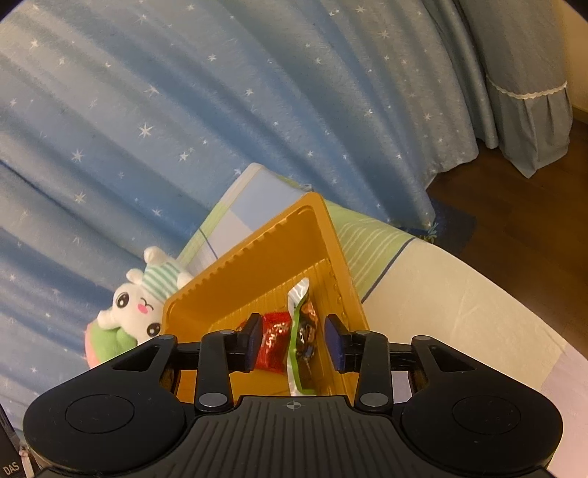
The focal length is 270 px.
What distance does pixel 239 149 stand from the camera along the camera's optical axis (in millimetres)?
583

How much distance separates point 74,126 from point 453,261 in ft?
2.295

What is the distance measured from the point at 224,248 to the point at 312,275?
0.211 meters

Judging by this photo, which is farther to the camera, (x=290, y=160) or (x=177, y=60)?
(x=290, y=160)

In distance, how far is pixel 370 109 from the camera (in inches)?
24.26

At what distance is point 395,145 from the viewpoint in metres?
0.723

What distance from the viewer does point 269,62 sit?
54.5 centimetres

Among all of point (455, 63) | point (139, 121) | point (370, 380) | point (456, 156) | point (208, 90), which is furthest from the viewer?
point (456, 156)

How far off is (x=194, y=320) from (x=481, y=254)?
0.973 metres

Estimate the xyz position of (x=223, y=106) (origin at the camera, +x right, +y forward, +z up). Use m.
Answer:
(-0.161, 0.564, 0.346)

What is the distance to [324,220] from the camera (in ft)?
0.756

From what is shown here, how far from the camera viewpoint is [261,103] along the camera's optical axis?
0.604m

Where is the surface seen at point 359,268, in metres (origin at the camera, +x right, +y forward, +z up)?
(0.067, 0.270, -0.014)

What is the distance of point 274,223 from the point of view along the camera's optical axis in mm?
272

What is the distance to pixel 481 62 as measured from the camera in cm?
63.2

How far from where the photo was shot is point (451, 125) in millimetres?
890

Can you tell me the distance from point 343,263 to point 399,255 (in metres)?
0.081

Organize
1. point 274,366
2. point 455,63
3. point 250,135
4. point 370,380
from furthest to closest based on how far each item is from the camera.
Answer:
point 455,63
point 250,135
point 274,366
point 370,380

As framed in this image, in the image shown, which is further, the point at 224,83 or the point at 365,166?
the point at 365,166

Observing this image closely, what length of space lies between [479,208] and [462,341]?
1.005 m

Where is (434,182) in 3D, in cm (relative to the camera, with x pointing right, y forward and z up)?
(64.4, 110.8, 32.8)

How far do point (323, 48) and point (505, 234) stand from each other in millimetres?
889

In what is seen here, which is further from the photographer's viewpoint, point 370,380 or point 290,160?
point 290,160
